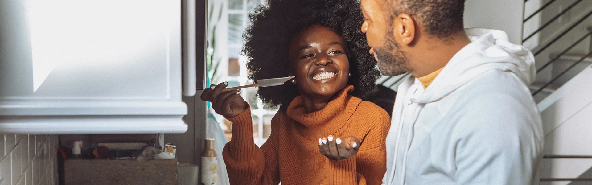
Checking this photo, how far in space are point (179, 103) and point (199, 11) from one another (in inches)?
20.4

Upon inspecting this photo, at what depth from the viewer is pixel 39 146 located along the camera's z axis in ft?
4.70

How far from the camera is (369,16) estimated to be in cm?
136

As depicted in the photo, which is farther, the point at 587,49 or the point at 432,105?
the point at 587,49

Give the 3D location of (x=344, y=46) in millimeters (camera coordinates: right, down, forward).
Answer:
(168, -160, 1808)

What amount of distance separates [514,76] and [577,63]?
258 cm

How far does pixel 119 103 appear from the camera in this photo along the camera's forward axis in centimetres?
93

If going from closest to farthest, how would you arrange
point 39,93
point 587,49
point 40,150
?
point 39,93, point 40,150, point 587,49

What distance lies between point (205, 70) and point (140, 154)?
0.40 metres

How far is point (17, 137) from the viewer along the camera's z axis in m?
1.12

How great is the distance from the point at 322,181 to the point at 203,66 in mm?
529

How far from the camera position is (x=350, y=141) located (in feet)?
4.90

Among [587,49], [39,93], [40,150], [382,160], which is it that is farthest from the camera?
[587,49]

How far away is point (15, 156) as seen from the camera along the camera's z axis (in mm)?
1093

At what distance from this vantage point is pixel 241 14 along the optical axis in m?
5.02

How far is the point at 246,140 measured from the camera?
5.73ft

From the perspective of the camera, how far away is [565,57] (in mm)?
3557

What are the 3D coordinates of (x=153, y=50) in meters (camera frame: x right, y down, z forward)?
(-0.25, -0.07, 0.93)

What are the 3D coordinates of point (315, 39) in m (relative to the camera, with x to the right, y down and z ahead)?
(0.07, -0.18, 1.76)

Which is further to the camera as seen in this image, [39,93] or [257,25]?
[257,25]

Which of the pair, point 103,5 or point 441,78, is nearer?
point 103,5

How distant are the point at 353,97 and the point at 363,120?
0.36 feet

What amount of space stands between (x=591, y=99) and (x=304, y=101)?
1.66 m
